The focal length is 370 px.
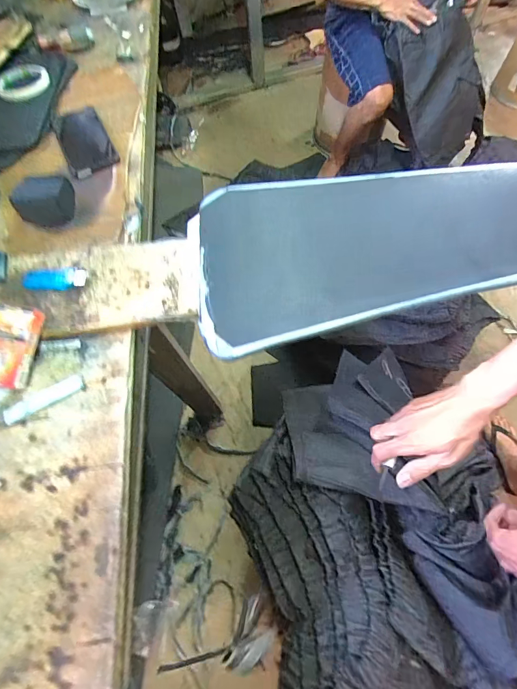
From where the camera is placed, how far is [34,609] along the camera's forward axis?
367mm

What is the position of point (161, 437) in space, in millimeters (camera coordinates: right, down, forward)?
(-289, 272, 1181)

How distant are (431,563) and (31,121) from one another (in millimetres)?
986

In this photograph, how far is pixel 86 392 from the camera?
0.439 m

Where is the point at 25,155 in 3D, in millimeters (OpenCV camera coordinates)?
(-383, -317, 598)

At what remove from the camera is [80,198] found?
55.3 centimetres

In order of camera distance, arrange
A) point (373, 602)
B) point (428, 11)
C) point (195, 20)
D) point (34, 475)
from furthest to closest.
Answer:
point (195, 20)
point (428, 11)
point (373, 602)
point (34, 475)

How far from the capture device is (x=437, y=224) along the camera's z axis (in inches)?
18.37

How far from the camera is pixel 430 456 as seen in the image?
43.8 centimetres

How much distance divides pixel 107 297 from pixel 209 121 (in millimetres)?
1858

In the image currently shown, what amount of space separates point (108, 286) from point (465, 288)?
0.443 m

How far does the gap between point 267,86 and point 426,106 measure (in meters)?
1.027

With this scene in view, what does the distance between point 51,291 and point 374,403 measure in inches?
22.45

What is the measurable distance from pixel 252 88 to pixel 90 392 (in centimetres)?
203.6

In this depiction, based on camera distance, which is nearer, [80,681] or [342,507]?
[80,681]

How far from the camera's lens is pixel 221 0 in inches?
75.54

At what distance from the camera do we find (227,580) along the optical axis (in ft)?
3.543

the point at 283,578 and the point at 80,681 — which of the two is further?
the point at 283,578

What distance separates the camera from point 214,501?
45.34 inches

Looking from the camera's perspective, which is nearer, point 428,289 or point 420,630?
point 428,289

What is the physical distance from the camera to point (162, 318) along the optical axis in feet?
1.489

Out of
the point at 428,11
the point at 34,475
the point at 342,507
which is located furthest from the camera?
the point at 428,11

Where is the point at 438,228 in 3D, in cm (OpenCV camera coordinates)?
(24.5, -15.9, 46.4)
